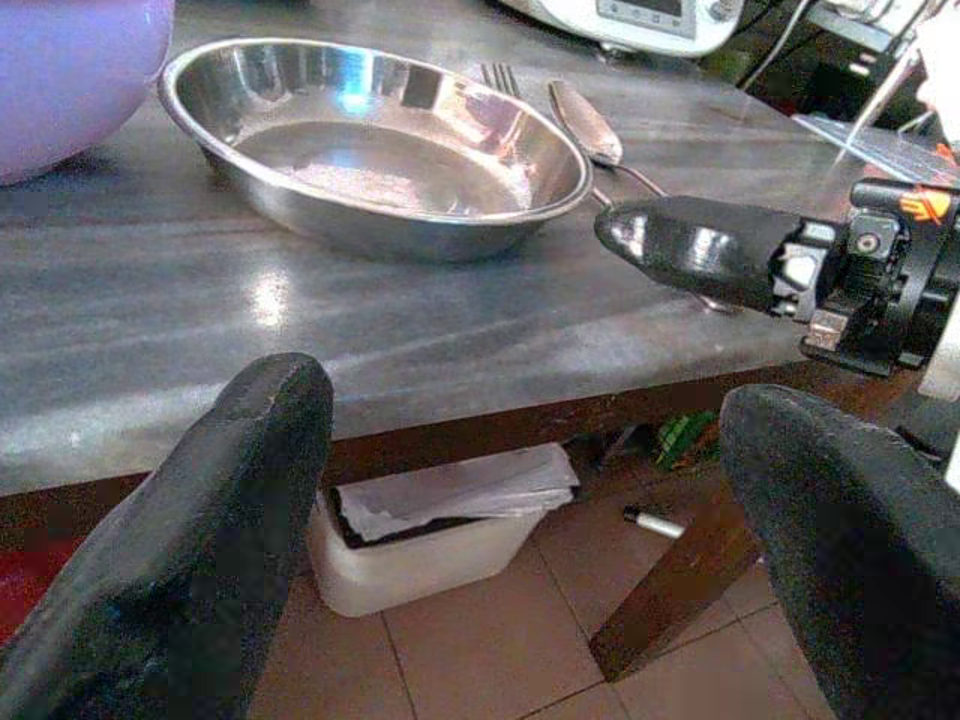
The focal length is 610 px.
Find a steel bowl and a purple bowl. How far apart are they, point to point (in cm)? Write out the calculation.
Steel bowl: pixel (378, 153), depth ≈ 26.7 cm
Purple bowl: pixel (81, 60), depth ≈ 15.4 cm
Difference in the image plane ≈ 5.9 cm
Depth difference = 26.7 - 15.4 = 11.3 cm
Distance = sqrt(difference in the image plane^2 + depth difference^2) = sqrt(5.9^2 + 11.3^2) = 12.7 cm
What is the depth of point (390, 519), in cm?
64.6
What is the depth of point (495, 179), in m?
0.274
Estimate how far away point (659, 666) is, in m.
0.888
